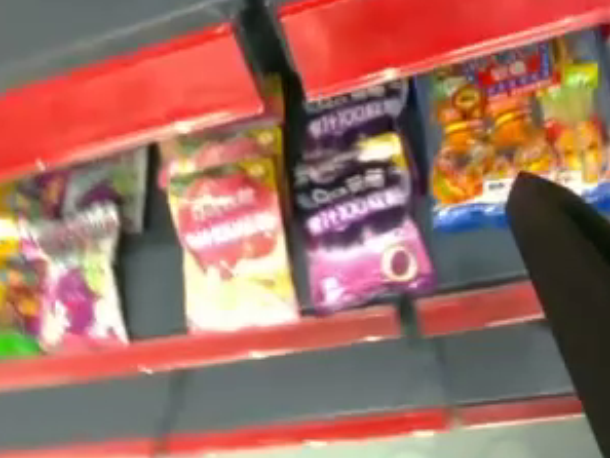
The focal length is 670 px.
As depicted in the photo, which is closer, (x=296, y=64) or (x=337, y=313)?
(x=296, y=64)

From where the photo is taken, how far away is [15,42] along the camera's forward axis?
0.911 ft

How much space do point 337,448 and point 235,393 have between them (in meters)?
0.184

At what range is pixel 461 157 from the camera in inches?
24.28

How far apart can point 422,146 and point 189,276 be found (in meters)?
0.254

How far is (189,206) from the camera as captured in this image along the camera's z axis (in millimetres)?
663

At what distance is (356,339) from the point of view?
25.73 inches

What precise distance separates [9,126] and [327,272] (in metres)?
0.390

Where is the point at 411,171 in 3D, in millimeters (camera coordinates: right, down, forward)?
(96, -52, 644)

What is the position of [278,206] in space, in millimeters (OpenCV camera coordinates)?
(-27, -20, 642)

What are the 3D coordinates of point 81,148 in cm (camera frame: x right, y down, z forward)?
(-9.9, -3.5, 28.8)

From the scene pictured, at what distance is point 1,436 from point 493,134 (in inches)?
37.82

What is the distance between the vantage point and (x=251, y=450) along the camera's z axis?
1062mm

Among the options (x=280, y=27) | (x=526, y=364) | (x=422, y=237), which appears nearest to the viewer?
(x=280, y=27)

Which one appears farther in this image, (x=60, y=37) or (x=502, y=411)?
(x=502, y=411)

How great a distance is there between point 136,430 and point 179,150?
55.5cm

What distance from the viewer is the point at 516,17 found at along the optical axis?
242 mm

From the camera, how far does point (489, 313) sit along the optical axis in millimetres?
622

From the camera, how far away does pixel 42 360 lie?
0.680 metres

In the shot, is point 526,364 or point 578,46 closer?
point 578,46

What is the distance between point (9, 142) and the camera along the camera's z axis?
28.7cm

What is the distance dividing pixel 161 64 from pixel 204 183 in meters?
0.412

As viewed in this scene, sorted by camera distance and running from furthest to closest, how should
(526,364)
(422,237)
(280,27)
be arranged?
(526,364) → (422,237) → (280,27)
